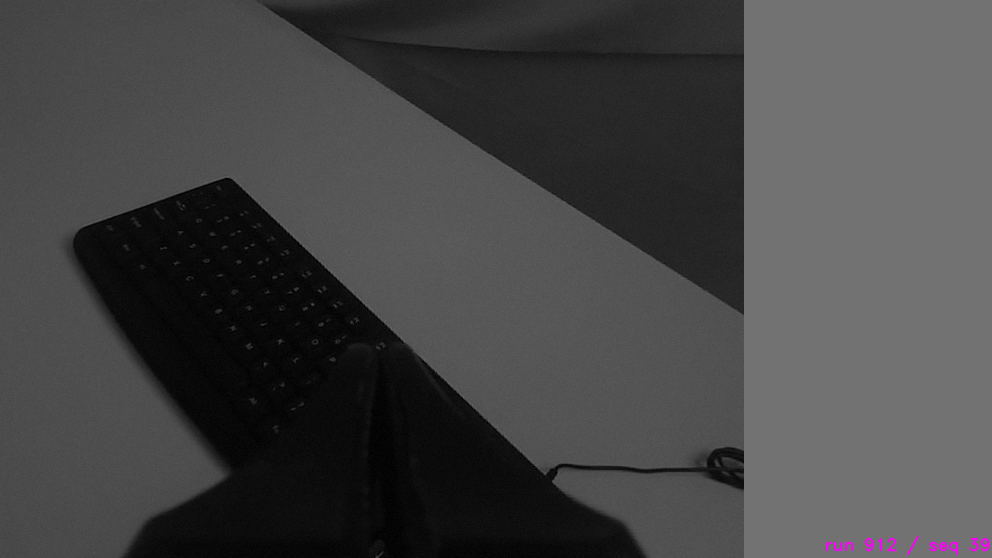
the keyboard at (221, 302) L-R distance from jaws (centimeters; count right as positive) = -11
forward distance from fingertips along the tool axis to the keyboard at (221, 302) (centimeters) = 28
